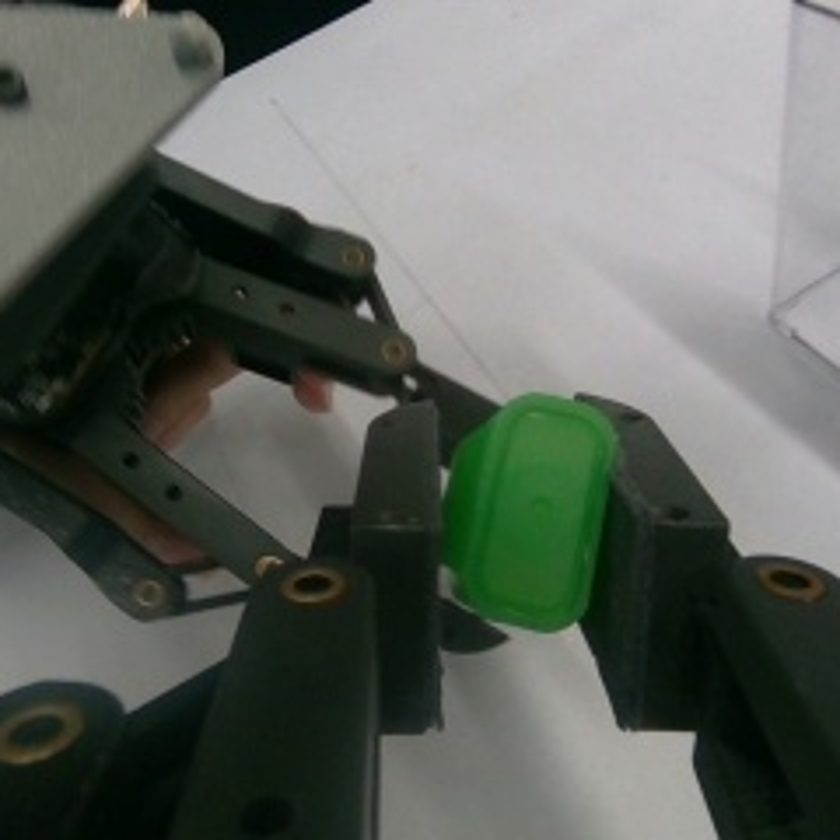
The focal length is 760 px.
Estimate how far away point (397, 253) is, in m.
0.308
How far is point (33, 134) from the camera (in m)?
0.105
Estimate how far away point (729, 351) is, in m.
0.234
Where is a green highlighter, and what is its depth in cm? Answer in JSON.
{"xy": [533, 463], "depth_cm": 8.6}
